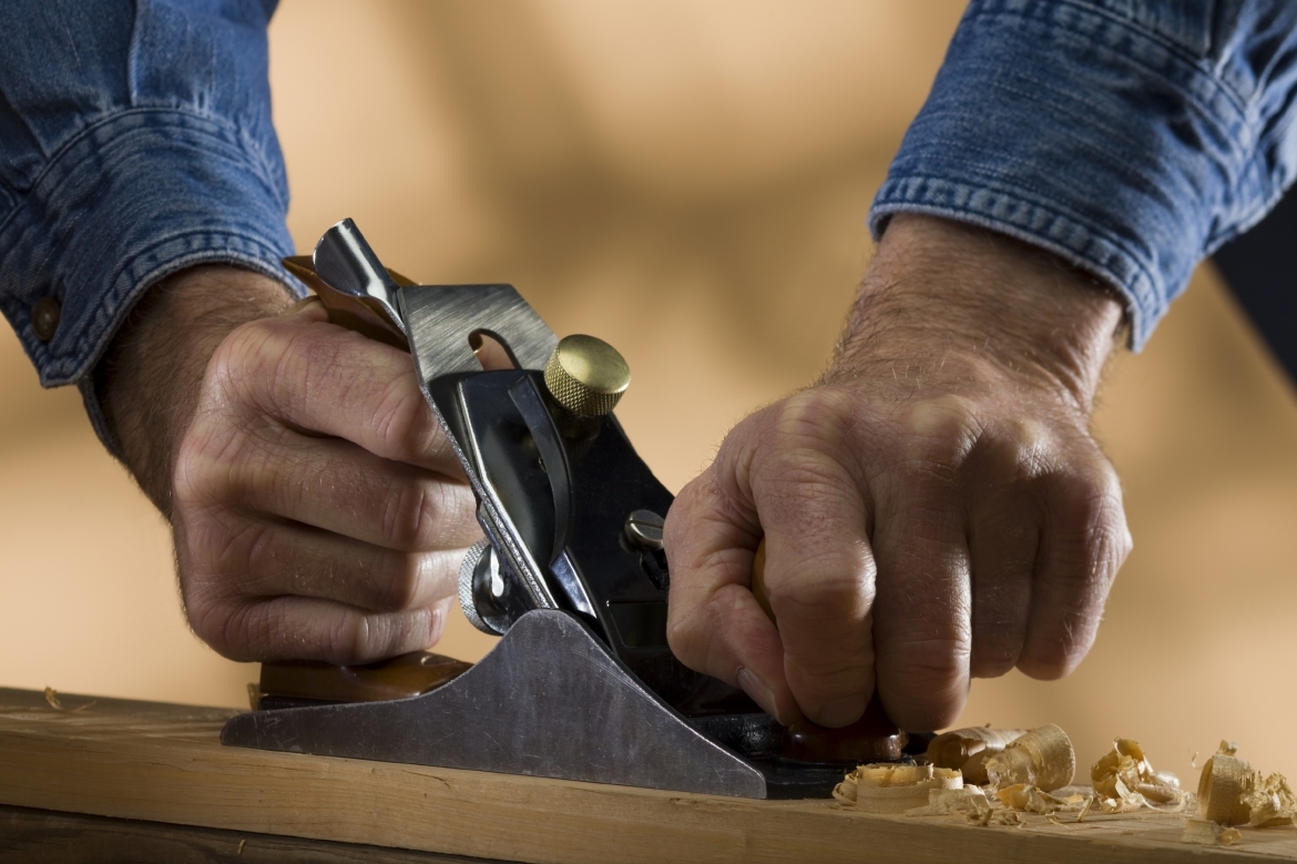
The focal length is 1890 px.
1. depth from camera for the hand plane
From the lens, the hand plane is about 47.9 centimetres away.
